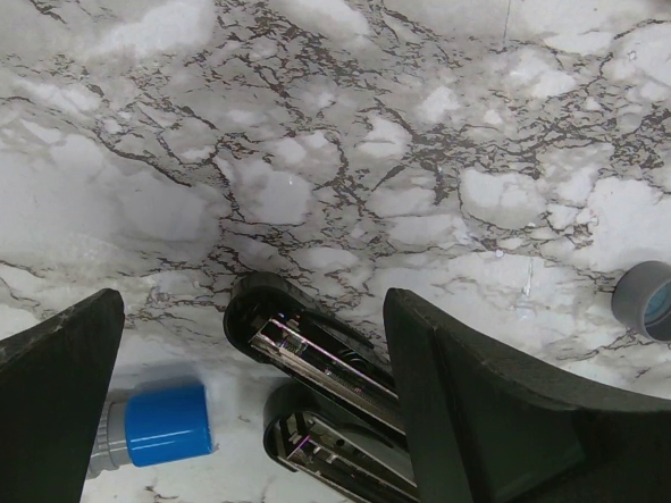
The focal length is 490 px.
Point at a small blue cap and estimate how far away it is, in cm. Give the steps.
Location: (166, 413)
Endpoints: (125, 432), (206, 419)
Apparent span = √((206 - 125)² + (432 - 419)²) = 82 px
Actual span ≈ 3.1 cm
Depth = focal length · actual span / apparent span = 490 · 3.1 / 82 = 18.5 cm
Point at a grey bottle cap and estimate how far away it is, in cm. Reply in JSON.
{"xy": [661, 296], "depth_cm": 22.1}
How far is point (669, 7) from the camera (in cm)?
18.5
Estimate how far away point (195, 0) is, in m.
0.165
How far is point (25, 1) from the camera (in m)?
0.159
